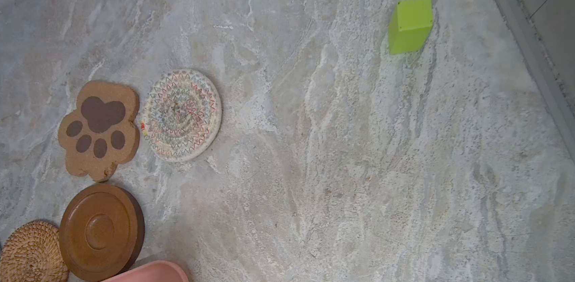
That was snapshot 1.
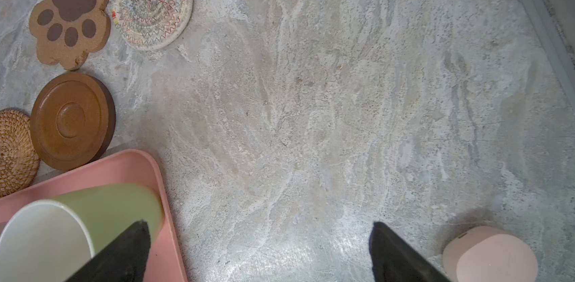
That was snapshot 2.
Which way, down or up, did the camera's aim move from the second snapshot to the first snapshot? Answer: up
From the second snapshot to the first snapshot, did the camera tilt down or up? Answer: up
